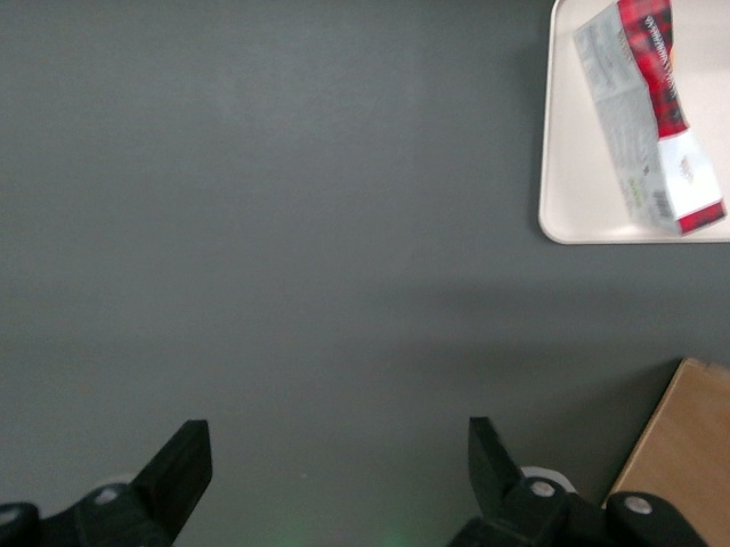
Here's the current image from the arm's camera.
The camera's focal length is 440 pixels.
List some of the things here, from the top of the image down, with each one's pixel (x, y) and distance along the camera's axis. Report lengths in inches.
- red plaid food package: [668, 182], 15.3 in
- white tray: [582, 202], 19.5 in
- brown wooden box: [681, 456], 19.0 in

